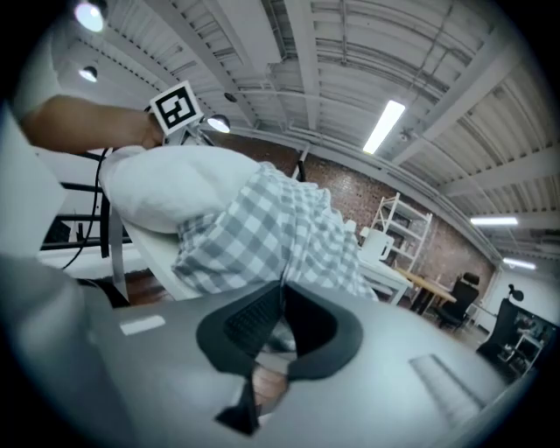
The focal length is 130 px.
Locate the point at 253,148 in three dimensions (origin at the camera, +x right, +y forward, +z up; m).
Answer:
(-0.821, 3.527, 2.022)

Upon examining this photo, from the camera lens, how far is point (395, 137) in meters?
1.805

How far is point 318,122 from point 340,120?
487mm

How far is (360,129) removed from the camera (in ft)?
7.090

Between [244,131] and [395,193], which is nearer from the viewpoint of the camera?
[395,193]

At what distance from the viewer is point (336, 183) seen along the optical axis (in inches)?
114.64

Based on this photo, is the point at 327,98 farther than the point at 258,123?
No

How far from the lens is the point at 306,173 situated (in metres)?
3.103

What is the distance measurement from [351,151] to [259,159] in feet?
7.689

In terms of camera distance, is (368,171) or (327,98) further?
(368,171)

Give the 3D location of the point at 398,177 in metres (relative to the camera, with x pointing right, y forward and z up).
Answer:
(2.742, 2.429, 0.960)

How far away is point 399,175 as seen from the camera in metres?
2.299

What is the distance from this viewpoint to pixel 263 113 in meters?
3.023

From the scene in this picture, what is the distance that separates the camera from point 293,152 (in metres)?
3.210

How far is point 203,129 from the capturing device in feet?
13.720

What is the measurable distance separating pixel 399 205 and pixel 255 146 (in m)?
3.859

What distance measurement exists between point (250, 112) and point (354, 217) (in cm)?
382.5
